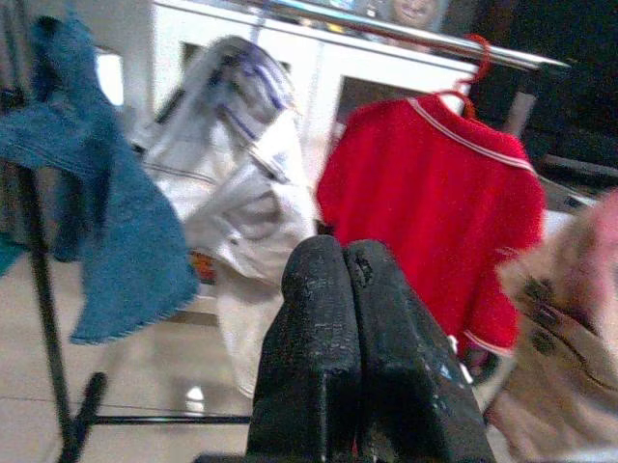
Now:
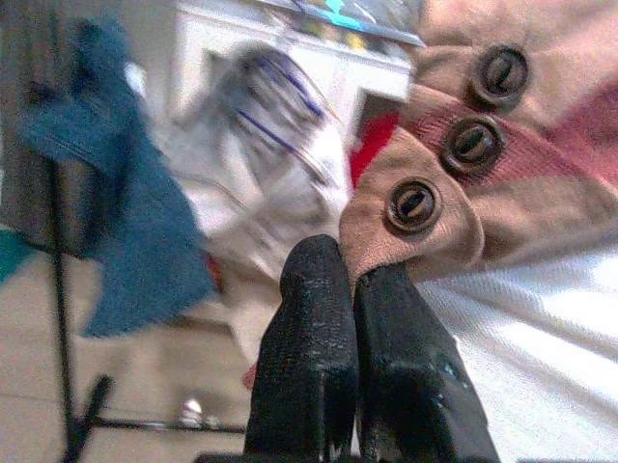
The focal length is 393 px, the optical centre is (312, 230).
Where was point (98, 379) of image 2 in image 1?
[91, 376]
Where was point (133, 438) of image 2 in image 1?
[130, 433]
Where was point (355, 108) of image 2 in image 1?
[337, 95]
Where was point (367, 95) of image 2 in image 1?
[348, 81]
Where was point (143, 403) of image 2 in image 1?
[138, 398]
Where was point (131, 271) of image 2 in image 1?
[115, 277]
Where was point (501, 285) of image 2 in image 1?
hidden
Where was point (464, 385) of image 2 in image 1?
on the gripper
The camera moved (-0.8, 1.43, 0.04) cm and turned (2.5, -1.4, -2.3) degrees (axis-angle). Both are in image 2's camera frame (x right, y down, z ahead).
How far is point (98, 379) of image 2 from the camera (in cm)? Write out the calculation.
Same point in image 1: (91, 376)
Lens distortion: small
Without the rotation = (91, 376) rotated by (-2.5, 1.4, 2.3) degrees = (94, 385)
Disparity in y = 385 − 379 = 6 px, too small to triangulate
Estimated depth ≈ 91.2 cm
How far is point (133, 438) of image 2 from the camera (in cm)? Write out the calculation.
Same point in image 1: (130, 433)
Lens distortion: small
Without the rotation = (130, 433) rotated by (-2.5, 1.4, 2.3) degrees = (129, 445)
Disparity in y = 445 − 438 = 7 px, too small to triangulate
Estimated depth ≈ 81.3 cm
